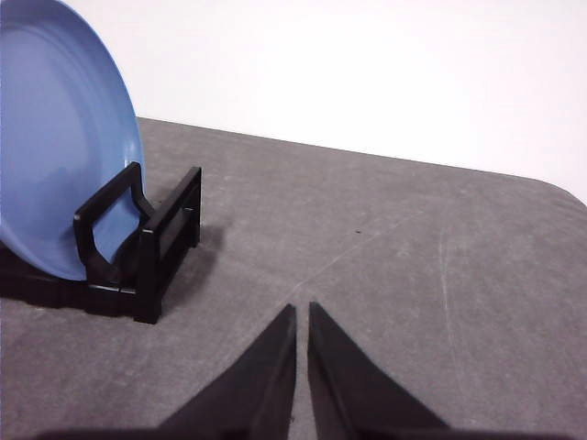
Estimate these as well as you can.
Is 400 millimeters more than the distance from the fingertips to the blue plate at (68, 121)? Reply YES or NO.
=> YES
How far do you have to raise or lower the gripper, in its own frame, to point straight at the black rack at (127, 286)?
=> 8.3 centimeters down
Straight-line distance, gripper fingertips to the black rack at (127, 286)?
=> ~22.0 centimeters
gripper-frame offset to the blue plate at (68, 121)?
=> 18.4 centimeters to the left, 2.5 centimeters up and 23.0 centimeters forward
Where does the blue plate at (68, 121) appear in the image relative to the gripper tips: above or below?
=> above
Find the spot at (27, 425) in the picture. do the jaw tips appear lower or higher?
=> higher
